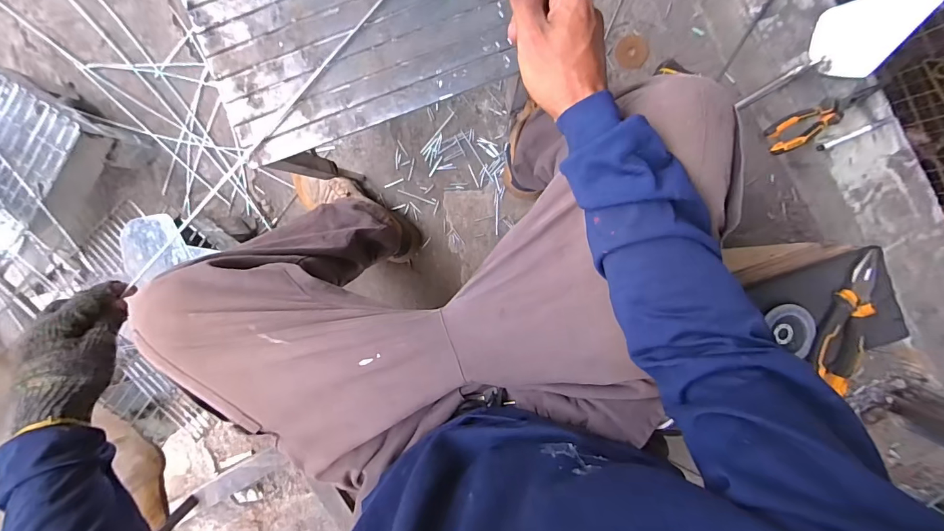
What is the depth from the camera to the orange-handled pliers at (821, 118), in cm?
70.2
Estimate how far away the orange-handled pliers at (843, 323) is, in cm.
53.1
